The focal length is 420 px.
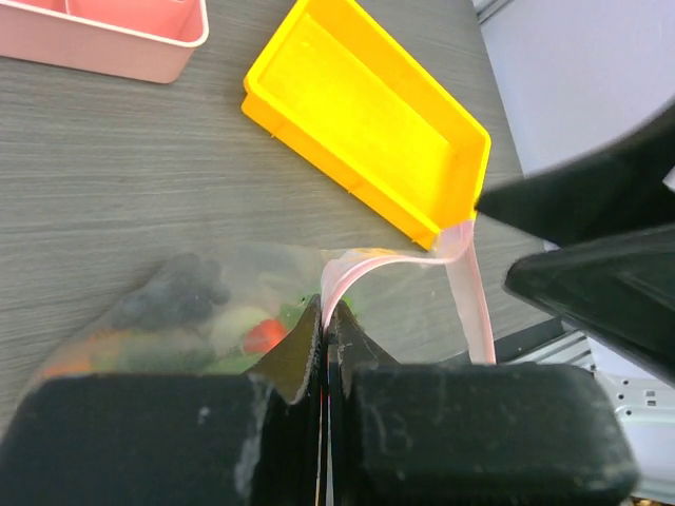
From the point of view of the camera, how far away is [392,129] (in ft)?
2.125

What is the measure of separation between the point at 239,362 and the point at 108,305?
136mm

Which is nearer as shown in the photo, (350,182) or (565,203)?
(565,203)

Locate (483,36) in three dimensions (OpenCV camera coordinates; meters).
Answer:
(0.332, -0.501, 0.939)

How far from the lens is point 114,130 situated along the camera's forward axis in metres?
0.413

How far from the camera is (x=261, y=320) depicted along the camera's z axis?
17.91 inches

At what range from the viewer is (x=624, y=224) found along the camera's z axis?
212 mm

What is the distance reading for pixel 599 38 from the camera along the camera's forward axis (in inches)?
29.79

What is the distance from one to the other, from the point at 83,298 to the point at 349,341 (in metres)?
0.350

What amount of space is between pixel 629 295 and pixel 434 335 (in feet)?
1.547

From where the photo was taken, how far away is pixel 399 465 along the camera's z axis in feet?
0.097

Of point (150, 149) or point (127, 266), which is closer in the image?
point (127, 266)

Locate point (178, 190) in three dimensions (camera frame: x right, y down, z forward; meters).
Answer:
(-0.169, -0.069, 0.437)

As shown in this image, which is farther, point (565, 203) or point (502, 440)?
point (565, 203)

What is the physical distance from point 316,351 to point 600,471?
2.80 inches

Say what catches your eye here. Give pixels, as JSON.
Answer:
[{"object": "pale pink zip strip", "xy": [363, 264]}]

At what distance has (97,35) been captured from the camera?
1.178 feet

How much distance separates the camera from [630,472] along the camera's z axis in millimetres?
29
